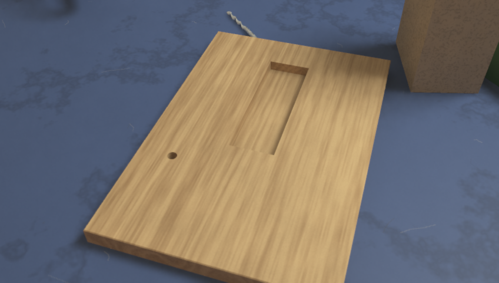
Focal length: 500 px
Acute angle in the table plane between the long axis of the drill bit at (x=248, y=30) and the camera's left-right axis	61°
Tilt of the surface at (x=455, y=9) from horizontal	90°
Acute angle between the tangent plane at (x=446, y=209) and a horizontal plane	0°
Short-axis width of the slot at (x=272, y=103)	0.028 m
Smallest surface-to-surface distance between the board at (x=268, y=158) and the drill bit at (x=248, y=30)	0.005 m
